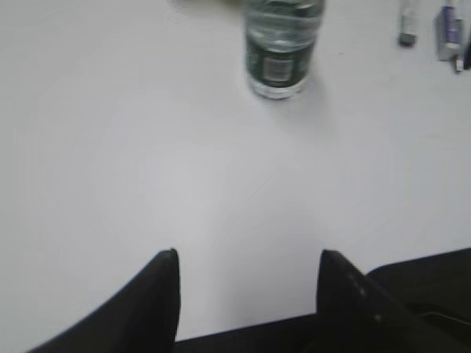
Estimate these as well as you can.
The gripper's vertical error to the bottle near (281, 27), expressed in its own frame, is 0.07 m up.
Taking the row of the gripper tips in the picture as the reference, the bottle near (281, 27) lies above it.
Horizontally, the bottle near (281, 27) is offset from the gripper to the right.
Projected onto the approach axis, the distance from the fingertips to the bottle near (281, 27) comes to 0.18 m.
